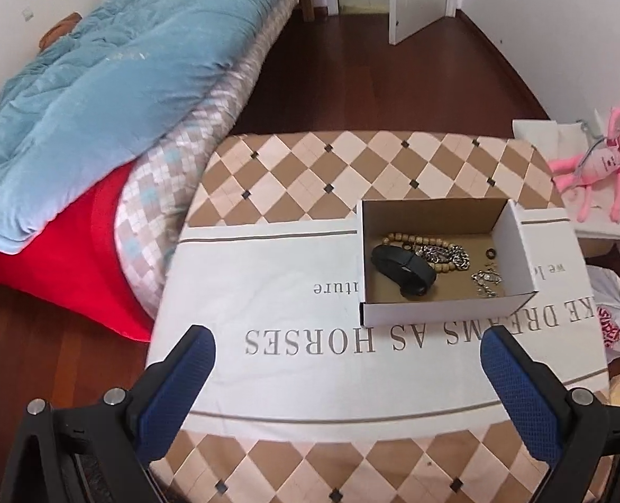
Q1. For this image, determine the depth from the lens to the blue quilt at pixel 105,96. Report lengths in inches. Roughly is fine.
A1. Approximately 16 in.

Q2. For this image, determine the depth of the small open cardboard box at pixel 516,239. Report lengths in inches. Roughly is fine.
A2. Approximately 12 in.

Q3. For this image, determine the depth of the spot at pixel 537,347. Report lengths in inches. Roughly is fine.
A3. Approximately 12 in.

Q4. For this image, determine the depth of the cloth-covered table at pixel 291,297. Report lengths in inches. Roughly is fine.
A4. Approximately 15 in.

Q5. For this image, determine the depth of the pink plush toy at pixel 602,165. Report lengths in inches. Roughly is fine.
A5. Approximately 24 in.

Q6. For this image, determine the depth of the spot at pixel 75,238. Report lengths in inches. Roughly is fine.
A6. Approximately 17 in.

